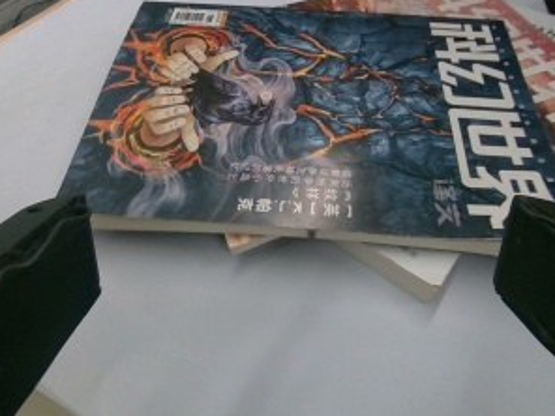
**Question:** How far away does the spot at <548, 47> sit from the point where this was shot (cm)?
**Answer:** 29 cm

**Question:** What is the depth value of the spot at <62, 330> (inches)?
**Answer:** 3 in

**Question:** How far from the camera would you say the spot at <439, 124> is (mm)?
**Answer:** 234 mm

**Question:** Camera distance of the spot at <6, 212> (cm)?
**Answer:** 24 cm

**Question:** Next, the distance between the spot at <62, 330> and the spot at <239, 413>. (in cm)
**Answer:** 13 cm

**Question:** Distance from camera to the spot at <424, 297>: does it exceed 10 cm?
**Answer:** Yes

